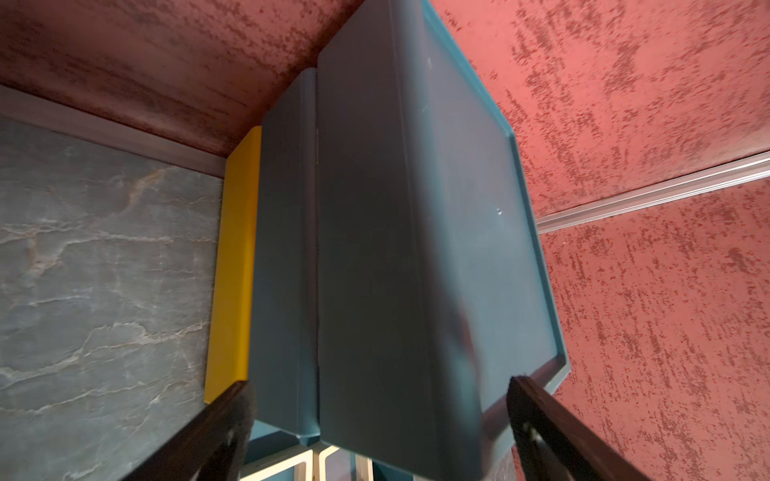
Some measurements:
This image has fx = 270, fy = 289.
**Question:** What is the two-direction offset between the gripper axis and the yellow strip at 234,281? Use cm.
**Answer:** Left by 11.1cm and down by 3.1cm

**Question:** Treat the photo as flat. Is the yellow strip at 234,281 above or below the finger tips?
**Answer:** Above

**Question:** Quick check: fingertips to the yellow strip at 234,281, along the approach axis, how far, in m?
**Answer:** 0.105m

